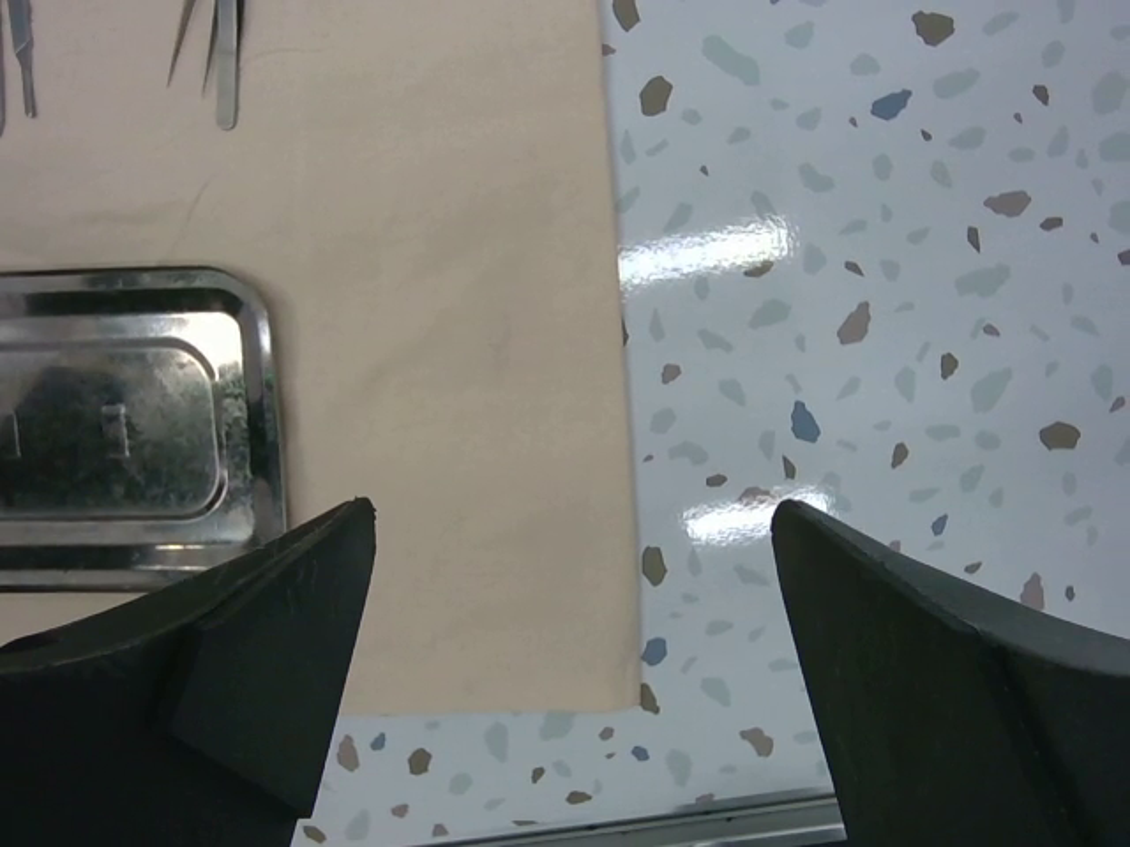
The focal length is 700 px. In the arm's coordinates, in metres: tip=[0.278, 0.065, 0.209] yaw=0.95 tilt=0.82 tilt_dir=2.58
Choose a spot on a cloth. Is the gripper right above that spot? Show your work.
Cloth: at (406, 189)
Spot straight below the gripper: (604, 448)
Gap right in the picture ≈ -0.096 m
Gap up in the picture ≈ 0.127 m
Picture right, in the arm's axes = (cos(yaw), sin(yaw)) = (cos(0.95), sin(0.95)) = (0.582, 0.813)
Picture up, in the arm's axes = (-sin(yaw), cos(yaw)) = (-0.813, 0.582)
Move = gap right · picture right + gap up · picture up = -0.096 · (0.582, 0.813) + 0.127 · (-0.813, 0.582) = (-0.159, -0.004) m
New position = tip + move = (0.278, 0.065) + (-0.159, -0.004) = (0.119, 0.061) m
Distance to move = √((-0.159)² + (-0.004)²) = 0.159 m
Lined up (within 0.02 m)? 0.159 ≥ 0.02, so no
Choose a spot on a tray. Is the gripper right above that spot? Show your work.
Tray: at (143, 442)
Spot straight below the gripper: (604, 448)
Gap right in the picture ≈ -0.238 m
Gap up in the picture ≈ 0.003 m
Picture right, in the arm's axes = (cos(yaw), sin(yaw)) = (cos(0.95), sin(0.95)) = (0.582, 0.813)
Picture up, in the arm's axes = (-sin(yaw), cos(yaw)) = (-0.813, 0.582)
Move = gap right · picture right + gap up · picture up = -0.238 · (0.582, 0.813) + 0.003 · (-0.813, 0.582) = (-0.141, -0.192) m
New position = tip + move = (0.278, 0.065) + (-0.141, -0.192) = (0.137, -0.127) m
Distance to move = √((-0.141)² + (-0.192)²) = 0.238 m
Lined up (within 0.02 m)? 0.238 ≥ 0.02, so no
